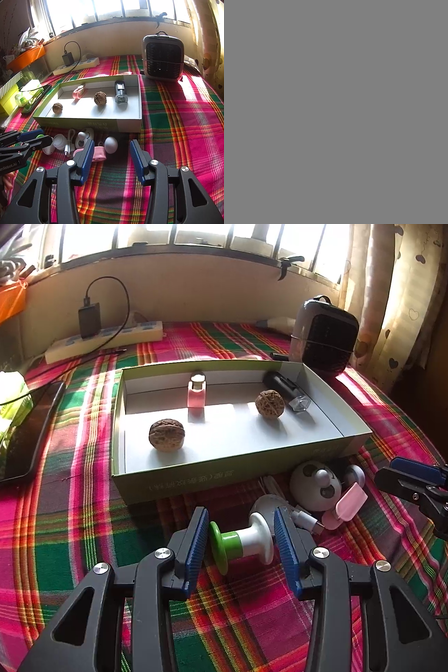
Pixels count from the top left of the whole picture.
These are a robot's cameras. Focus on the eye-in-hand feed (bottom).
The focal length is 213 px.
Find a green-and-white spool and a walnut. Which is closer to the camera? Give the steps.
Green-and-white spool: pixel (243, 543), depth ≈ 11.3 cm
Walnut: pixel (167, 439), depth ≈ 15.8 cm
Comparison: 11.3 < 15.8
Answer: green-and-white spool
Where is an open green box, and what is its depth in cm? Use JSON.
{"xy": [206, 481], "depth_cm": 14.6}
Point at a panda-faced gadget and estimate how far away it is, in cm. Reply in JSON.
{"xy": [315, 488], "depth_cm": 15.7}
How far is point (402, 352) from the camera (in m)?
0.627
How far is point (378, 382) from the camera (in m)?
0.780
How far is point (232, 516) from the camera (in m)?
0.149
